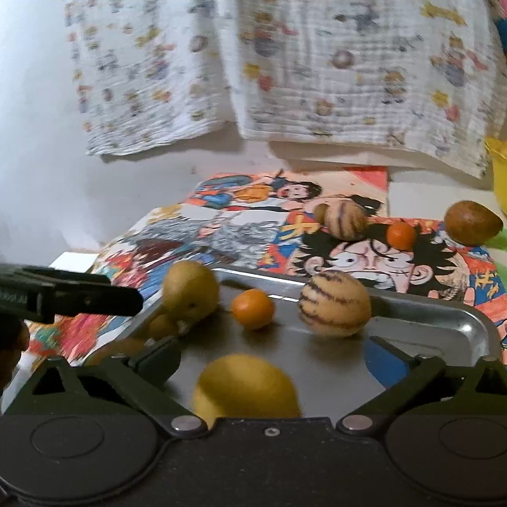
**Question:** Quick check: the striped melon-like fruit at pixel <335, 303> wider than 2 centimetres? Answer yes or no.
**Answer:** yes

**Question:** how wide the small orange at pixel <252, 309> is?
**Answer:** The small orange at pixel <252, 309> is approximately 3.4 centimetres in width.

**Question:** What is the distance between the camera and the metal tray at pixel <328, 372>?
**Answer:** By my estimate, the metal tray at pixel <328, 372> is 19.8 centimetres from the camera.

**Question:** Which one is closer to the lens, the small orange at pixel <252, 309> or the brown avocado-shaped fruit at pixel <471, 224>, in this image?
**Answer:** The small orange at pixel <252, 309> and the brown avocado-shaped fruit at pixel <471, 224> differ in depth, and the closer of them is the small orange.

